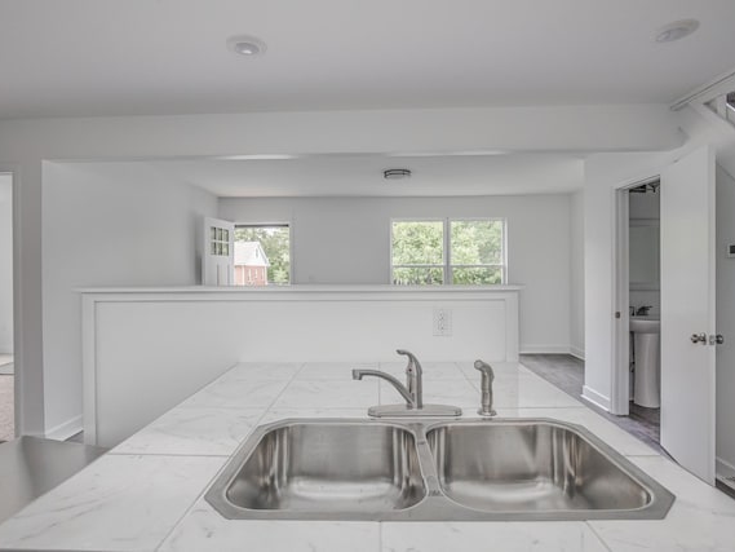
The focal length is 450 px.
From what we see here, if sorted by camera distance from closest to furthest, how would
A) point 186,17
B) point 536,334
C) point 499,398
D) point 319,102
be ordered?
point 499,398 < point 186,17 < point 319,102 < point 536,334

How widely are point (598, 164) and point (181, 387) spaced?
3719 millimetres

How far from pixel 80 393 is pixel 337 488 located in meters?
3.22

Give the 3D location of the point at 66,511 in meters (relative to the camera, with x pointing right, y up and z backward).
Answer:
(-0.49, -0.38, -0.72)

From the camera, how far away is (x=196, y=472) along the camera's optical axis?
2.84 feet

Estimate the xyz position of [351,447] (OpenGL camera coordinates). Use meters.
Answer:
(-0.04, -0.43, -1.13)

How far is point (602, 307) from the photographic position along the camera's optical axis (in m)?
3.86

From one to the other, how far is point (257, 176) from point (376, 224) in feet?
6.61

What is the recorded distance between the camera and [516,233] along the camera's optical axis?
6355mm

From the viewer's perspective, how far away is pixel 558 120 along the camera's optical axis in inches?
115

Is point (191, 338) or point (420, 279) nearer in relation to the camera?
point (191, 338)

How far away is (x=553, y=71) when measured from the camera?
2.39 m

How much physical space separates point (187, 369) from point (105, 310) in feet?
1.67

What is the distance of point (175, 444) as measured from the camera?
1.01 meters

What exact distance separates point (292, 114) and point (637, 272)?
3760 millimetres

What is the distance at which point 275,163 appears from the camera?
14.4 ft

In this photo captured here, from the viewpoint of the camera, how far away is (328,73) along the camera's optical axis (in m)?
2.36

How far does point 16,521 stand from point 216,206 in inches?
236

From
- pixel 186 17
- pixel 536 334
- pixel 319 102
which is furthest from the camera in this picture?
pixel 536 334

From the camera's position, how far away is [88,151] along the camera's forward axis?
9.97 ft

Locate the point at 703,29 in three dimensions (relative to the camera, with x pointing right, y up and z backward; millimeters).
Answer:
(1453, 1068, -1969)

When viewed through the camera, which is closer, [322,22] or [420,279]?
[322,22]

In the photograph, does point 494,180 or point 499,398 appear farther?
point 494,180
